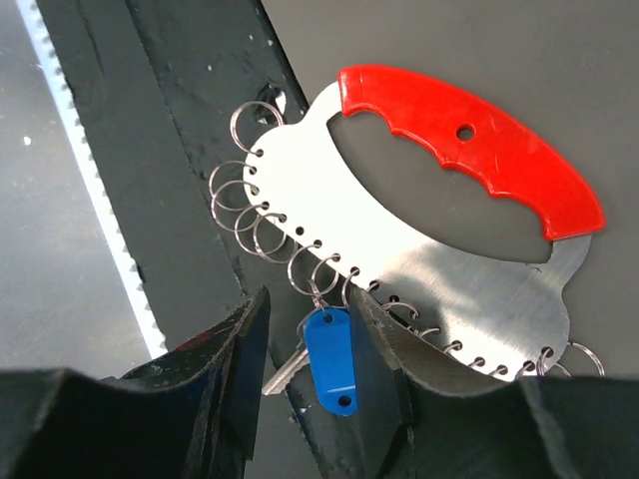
Give the blue key's location relative to the fingertip point as (x, y, z) in centimetres; axes follow the camera with x right, y down, z forward.
=> [0.9, 2.8, 1.0]
Measured from the gripper fingertips, where does the red handle sit? Use centimetres and the camera axes x right, y down, z forward, and give x, y, z.
=> [6.5, -5.6, 0.0]
